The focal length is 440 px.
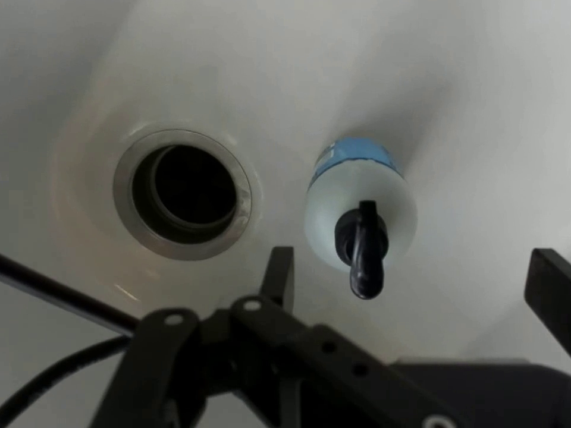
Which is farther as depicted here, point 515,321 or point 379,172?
point 515,321

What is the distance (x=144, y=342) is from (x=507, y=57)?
319 mm

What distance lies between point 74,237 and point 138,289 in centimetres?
7.0

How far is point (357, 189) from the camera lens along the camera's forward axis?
0.764 ft

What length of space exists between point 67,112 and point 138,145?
5.7 centimetres

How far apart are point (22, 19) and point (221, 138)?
16.1 cm

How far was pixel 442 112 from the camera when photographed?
1.074ft

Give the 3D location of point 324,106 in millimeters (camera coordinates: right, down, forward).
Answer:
(30, -83, 336)

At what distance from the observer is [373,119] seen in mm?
336

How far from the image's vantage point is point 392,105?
33.0 cm

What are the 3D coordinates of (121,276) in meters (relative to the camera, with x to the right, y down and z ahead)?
(-0.144, 0.056, 0.402)

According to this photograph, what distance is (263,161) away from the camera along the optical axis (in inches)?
14.09

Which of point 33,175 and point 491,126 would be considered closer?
point 491,126

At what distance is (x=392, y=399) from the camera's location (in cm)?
7.3

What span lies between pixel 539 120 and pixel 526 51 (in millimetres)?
53

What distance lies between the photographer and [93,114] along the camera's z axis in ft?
1.172

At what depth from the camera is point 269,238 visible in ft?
1.248

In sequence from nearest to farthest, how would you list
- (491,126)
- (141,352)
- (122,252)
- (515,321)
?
(141,352) → (491,126) → (515,321) → (122,252)

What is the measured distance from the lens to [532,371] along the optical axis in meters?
0.089

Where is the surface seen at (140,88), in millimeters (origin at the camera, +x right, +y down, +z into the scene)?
(-110, -97, 347)

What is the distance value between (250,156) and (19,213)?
0.202 m

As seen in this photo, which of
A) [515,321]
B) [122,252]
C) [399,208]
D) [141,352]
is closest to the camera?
[141,352]

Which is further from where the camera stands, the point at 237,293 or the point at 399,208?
the point at 237,293
